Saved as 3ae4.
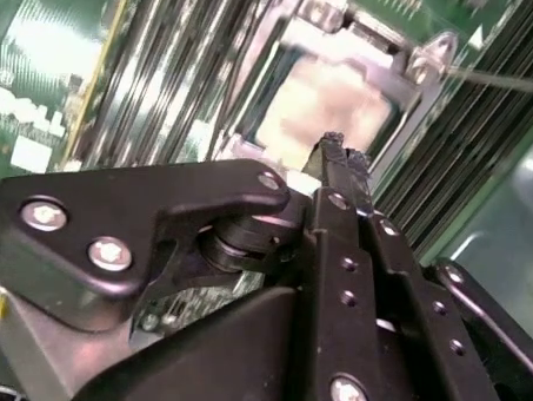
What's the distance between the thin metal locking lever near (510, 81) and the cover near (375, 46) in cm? 6.1 centimetres
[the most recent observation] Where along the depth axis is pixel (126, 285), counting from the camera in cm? 6.9 centimetres
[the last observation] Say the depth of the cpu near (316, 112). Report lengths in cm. 17.9 centimetres
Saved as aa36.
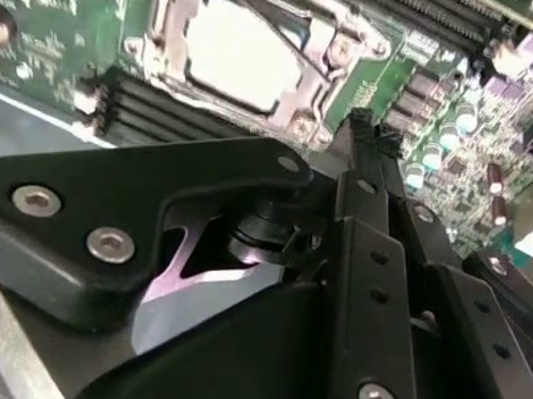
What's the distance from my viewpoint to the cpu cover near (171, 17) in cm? 21.2 centimetres
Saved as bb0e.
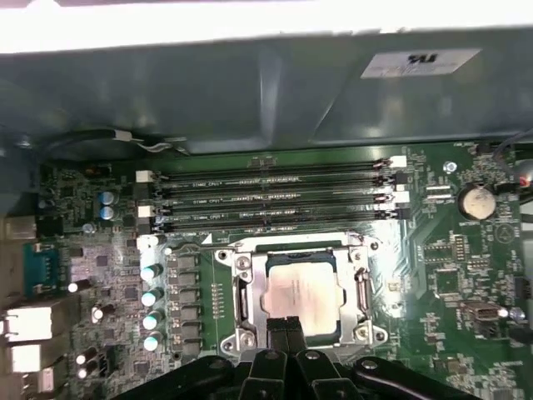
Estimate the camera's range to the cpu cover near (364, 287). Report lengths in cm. 19.9 centimetres
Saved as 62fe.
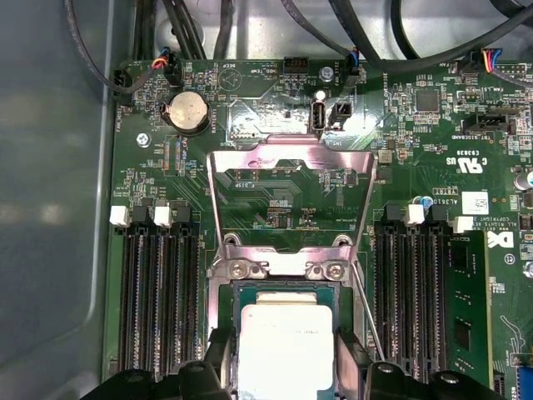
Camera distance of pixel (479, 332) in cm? 13.2 centimetres
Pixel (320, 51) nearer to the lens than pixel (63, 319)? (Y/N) N
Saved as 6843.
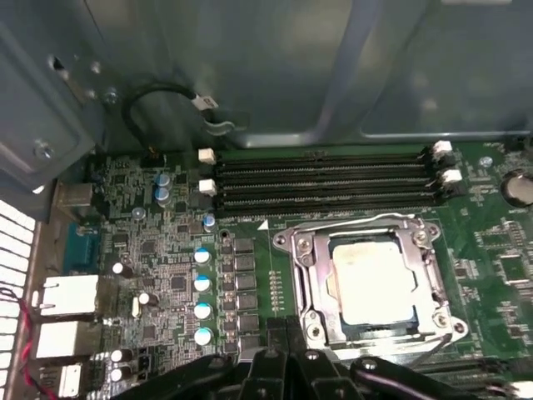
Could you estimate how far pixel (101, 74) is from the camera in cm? 14.7 centimetres
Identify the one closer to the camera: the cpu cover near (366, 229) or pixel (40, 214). Pixel (40, 214)
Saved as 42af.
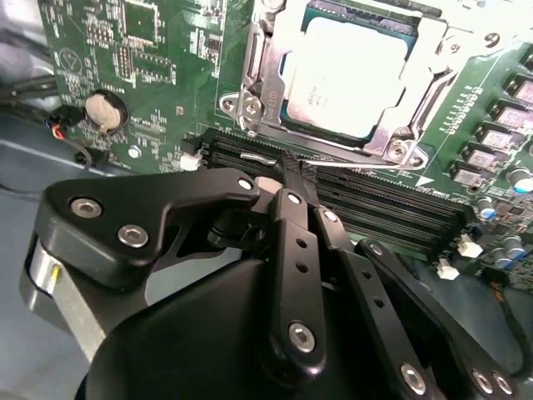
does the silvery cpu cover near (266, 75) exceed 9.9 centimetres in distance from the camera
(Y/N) Y
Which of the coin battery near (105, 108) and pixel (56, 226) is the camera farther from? The coin battery near (105, 108)
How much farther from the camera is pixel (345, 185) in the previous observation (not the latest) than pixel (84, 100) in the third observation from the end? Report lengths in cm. 5.6 centimetres
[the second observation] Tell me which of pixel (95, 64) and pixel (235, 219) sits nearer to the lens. Pixel (235, 219)
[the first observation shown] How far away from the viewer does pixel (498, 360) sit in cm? 9.8 centimetres
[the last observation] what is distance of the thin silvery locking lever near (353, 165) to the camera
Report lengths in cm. 16.4 centimetres
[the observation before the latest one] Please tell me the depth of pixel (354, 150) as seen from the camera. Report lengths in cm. 21.8 centimetres
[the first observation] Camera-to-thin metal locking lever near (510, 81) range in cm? 18.2 centimetres
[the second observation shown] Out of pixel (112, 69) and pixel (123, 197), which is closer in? Pixel (123, 197)
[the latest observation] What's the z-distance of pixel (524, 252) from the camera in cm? 16.6 centimetres
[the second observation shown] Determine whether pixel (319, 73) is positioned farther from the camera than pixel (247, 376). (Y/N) Y
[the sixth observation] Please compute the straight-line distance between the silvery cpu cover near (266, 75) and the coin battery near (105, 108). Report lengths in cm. 9.0 centimetres
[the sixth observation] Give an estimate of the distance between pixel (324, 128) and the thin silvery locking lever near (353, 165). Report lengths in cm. 2.6 centimetres
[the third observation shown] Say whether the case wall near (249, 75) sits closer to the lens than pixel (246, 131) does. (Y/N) Y
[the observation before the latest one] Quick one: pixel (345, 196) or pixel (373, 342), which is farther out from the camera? Pixel (345, 196)
